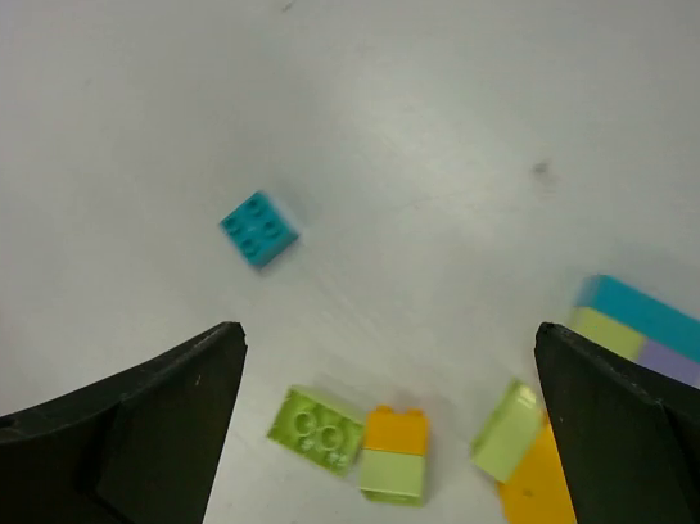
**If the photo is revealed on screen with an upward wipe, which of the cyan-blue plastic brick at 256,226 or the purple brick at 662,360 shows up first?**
The purple brick

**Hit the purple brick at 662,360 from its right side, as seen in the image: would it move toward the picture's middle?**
Yes

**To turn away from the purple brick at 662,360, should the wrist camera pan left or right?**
Left

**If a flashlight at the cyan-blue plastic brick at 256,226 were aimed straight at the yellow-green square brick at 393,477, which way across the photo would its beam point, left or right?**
Right

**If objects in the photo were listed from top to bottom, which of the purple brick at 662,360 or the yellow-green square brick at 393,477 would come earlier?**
The purple brick

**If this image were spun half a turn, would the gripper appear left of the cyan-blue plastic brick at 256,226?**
Yes

